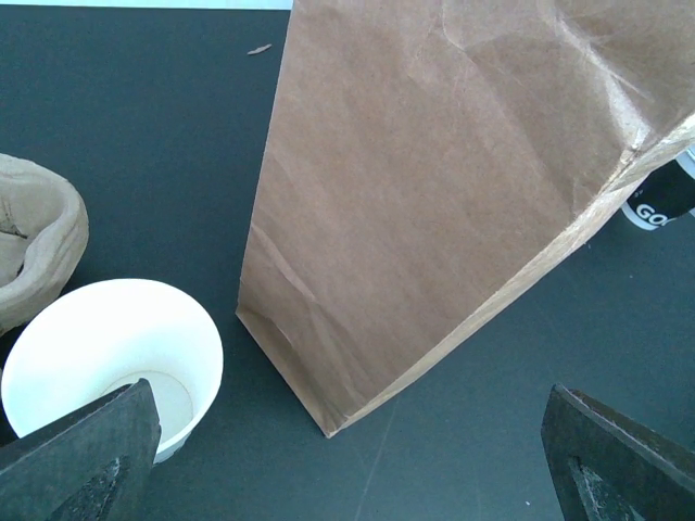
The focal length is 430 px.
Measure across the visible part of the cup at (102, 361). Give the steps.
Physical size ≈ 8.8 cm
Endpoints: (15, 345), (219, 384)
Size in pixels = sqrt((219 - 15)^2 + (384 - 345)^2) = 208 px
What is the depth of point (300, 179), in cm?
18.5
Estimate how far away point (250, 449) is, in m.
0.29
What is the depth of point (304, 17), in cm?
14.0
